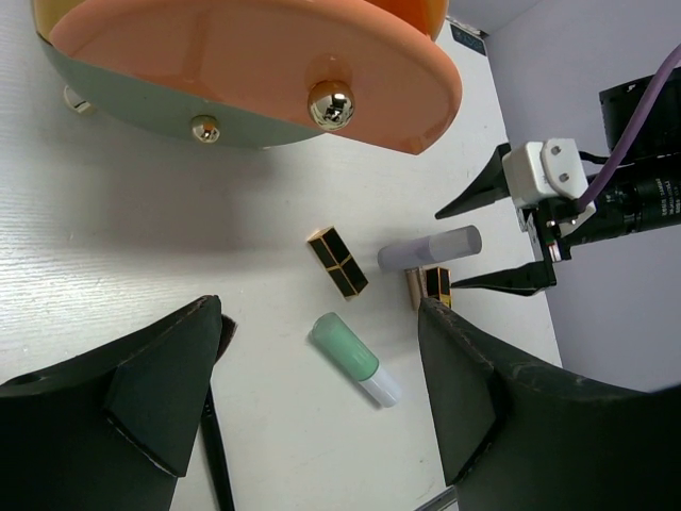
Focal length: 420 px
Range to the spot at pixel [664, 256]? I need it in m. No need to be exact. Leave out the unit. 0.65
What distance is there between the spot at pixel [384, 310] and the spot at pixel [44, 353]? I need it in m. No need to be exact. Leave out the unit. 0.33
For the spot at pixel [614, 202] and the spot at pixel [554, 127], whose distance to the camera is larger? spot at pixel [554, 127]
Give the depth of the spot at pixel [44, 353] relative to the camera. I need it in m. No need to be exact. Leave out the unit. 0.28
